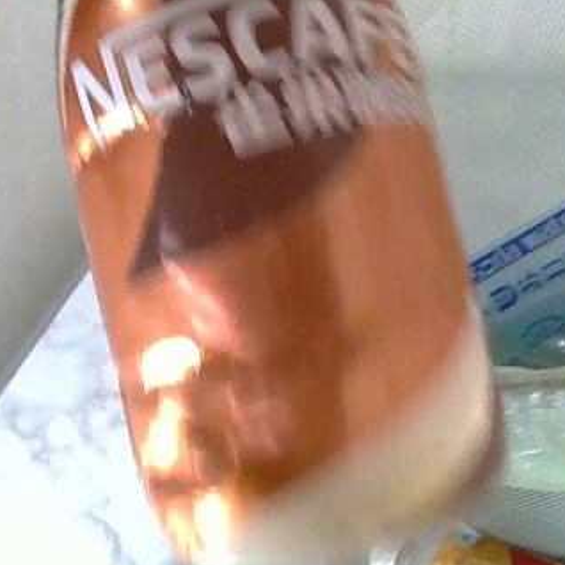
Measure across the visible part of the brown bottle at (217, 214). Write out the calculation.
Actual span: about 5.1 cm
Edges: (87, 245), (442, 163)
Apparent span = sqrt((442 - 87)^2 + (245 - 163)^2) = 364 px
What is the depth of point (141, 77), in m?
0.09
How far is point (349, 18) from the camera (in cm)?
9.1
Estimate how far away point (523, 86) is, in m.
0.39
